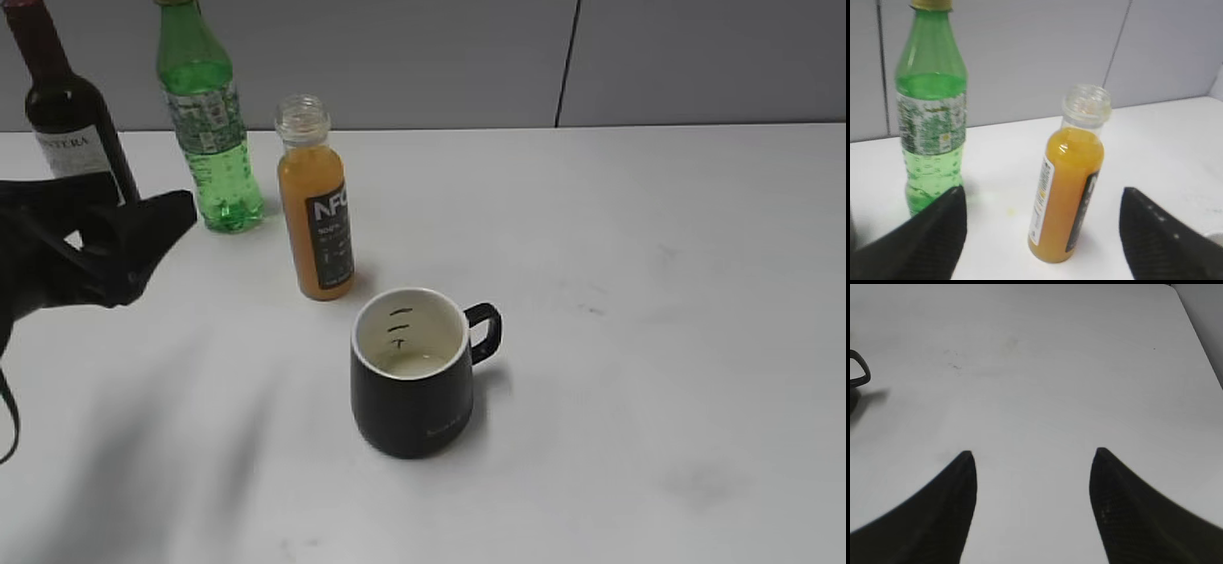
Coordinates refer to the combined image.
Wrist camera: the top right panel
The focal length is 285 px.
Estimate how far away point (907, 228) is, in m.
0.085
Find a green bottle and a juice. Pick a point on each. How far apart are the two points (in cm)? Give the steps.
Green bottle: pixel (932, 117), depth ≈ 25.6 cm
Juice: pixel (1066, 198), depth ≈ 25.0 cm
Gap in the image plane ≈ 13.9 cm
Depth gap = 25.6 - 25.0 = 0.6 cm
Total distance = √(gap in the image plane² + depth gap²) = √(13.9² + 0.6²) = 13.9 cm
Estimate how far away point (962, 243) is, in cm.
11.4
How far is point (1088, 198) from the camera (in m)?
0.258
